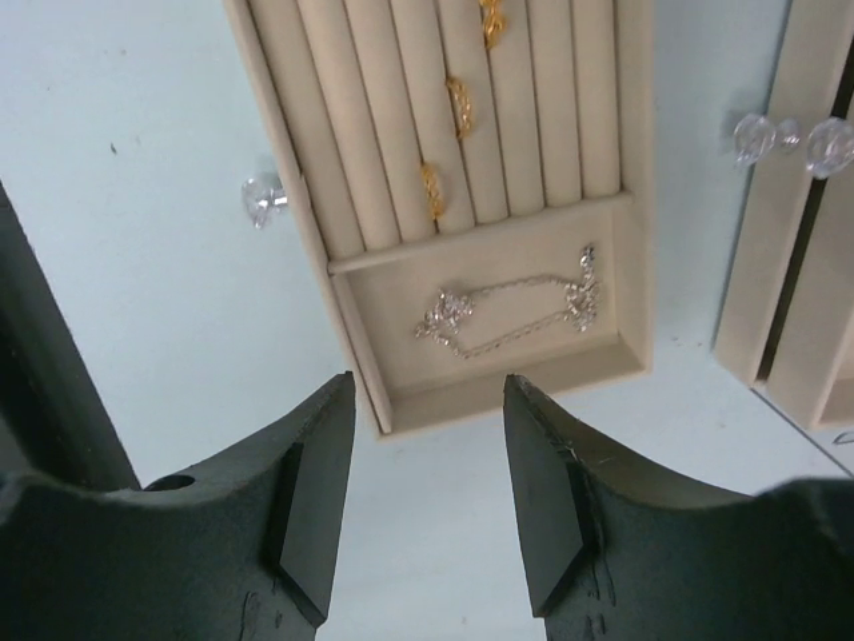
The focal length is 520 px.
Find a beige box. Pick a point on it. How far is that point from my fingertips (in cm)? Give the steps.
Where the fingertips would meet: pixel (428, 382), depth ≈ 14.9 cm
Beige box: pixel (550, 176), depth ≈ 20.6 cm
Forward = object depth − fingertip depth = 20.6 − 14.9 = 5.7 cm
Right of the fingertips ≈ 4.8 cm
Down from the fingertips ≈ -7.5 cm
Distance = √(forward² + right² + down²) = √(5.7² + 4.8² + (-7.5)²) = 10.6 cm
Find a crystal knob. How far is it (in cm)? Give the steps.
Pixel: (262, 192)
Edge pixels: (253, 178), (272, 215)
Apparent size = √((272 − 253)² + (215 − 178)²) = 42 px
Physical size ≈ 1.6 cm
Depth = focal length × physical size / apparent size = 520 × 1.6 / 42 = 19.8 cm
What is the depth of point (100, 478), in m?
0.263
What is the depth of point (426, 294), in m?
0.233
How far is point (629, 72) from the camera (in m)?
0.187
